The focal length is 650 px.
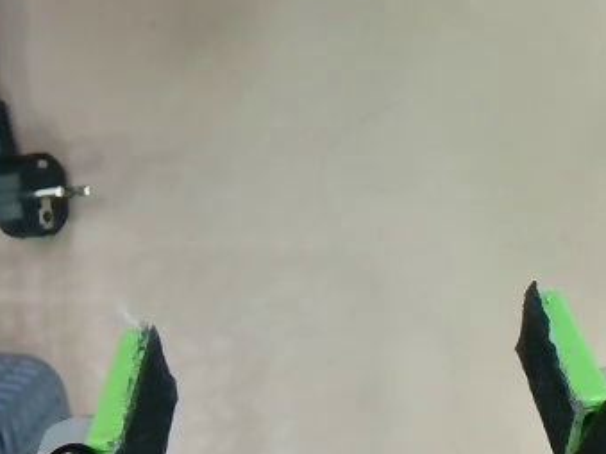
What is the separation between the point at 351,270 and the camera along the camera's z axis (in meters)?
0.30

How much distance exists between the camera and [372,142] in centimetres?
29.2

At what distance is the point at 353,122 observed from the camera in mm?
290

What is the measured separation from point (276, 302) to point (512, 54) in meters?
0.16

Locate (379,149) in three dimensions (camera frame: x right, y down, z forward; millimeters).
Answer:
(35, -35, 292)

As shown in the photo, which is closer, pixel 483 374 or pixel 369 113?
pixel 369 113

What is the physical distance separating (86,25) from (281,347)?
177 millimetres

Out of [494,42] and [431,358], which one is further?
[431,358]

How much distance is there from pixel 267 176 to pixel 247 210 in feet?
0.06

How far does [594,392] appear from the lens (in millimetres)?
100

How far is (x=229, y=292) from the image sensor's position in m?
0.30

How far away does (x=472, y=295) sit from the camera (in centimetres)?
30.4

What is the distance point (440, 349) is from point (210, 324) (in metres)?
0.11

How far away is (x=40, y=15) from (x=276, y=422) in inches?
8.96

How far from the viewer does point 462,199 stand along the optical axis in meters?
0.30

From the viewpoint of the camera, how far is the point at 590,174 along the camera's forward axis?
29.5 cm

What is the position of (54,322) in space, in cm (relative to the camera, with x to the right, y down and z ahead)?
(-12.3, 4.9, 30.4)

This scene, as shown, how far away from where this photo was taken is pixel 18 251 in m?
0.30

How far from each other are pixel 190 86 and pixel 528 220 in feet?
0.56

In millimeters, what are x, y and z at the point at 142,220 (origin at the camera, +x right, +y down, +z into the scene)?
(-75, -2, 297)
